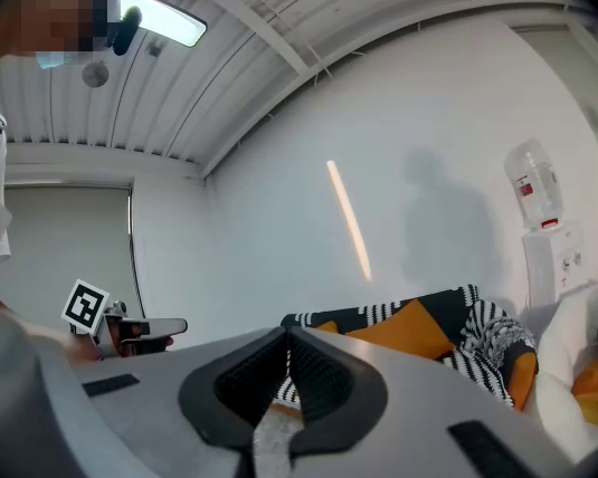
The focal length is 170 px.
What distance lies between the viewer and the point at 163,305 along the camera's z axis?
1.34 metres

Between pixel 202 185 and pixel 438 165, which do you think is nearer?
pixel 438 165

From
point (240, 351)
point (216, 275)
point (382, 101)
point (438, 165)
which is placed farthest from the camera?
point (216, 275)

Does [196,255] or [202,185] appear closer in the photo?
[196,255]

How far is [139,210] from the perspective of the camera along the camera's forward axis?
4.478 ft

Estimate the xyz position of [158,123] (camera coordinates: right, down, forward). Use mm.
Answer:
(-1456, -1223, 1239)

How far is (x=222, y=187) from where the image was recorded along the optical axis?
2.04 metres

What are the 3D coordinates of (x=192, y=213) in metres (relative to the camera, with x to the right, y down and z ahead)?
(-1.328, -0.320, 1.892)

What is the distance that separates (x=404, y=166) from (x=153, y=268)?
2.33m

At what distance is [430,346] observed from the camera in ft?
2.23

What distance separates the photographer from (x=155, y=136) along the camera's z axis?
4.495 ft

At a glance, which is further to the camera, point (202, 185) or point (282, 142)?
point (202, 185)

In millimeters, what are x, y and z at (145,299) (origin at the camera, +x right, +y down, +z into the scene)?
(-1461, 583, 1217)

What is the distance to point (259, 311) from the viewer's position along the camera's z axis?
68.38 inches

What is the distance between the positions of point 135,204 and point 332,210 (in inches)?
78.54

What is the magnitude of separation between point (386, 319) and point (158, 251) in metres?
2.11

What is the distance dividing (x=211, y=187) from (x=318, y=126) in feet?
5.31

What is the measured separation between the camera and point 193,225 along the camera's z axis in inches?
73.23

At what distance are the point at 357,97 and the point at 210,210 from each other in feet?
6.88

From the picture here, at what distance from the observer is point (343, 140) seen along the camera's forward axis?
1.22 metres

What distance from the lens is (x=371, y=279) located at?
114.3cm

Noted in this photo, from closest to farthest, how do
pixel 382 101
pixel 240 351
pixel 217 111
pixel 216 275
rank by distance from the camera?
pixel 240 351
pixel 382 101
pixel 217 111
pixel 216 275

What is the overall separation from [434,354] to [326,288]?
86.2cm
